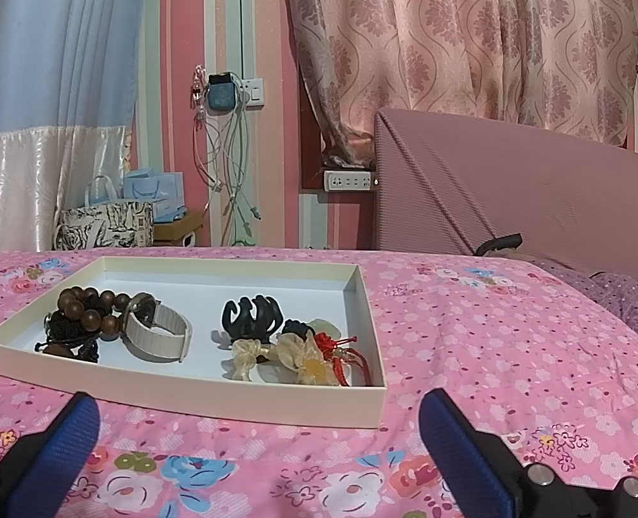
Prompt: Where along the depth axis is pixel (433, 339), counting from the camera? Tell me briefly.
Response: Pixel (433, 339) lies at roughly 13.8 inches from the camera.

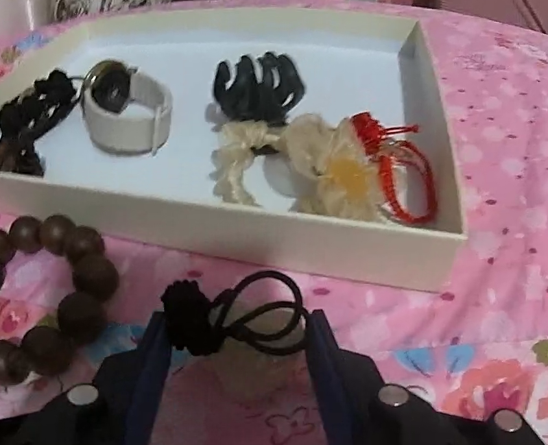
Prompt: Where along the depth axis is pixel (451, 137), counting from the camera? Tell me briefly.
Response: Pixel (451, 137) lies at roughly 6.5 inches from the camera.

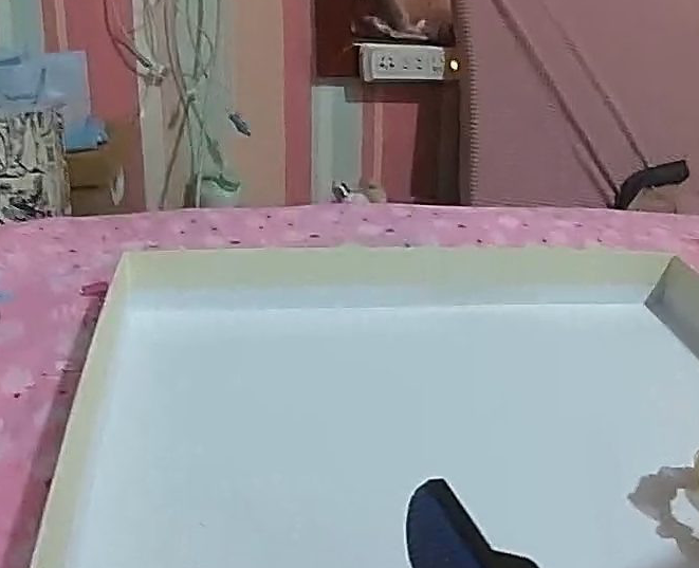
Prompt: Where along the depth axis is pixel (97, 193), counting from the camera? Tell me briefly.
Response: Pixel (97, 193) lies at roughly 32.1 inches from the camera.

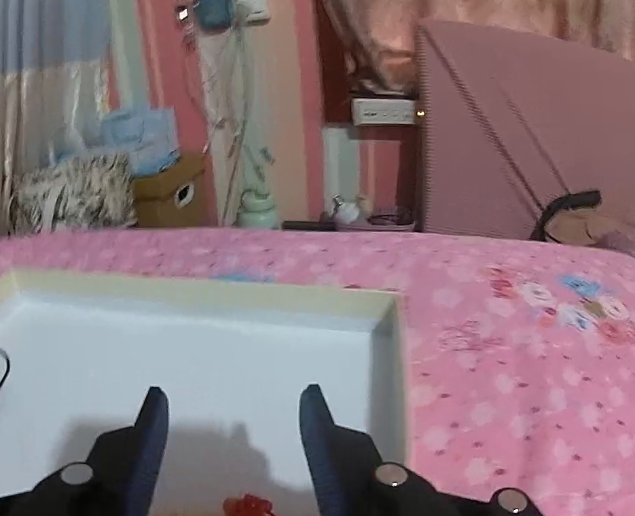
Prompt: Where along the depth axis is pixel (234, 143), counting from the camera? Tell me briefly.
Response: Pixel (234, 143) lies at roughly 40.8 inches from the camera.

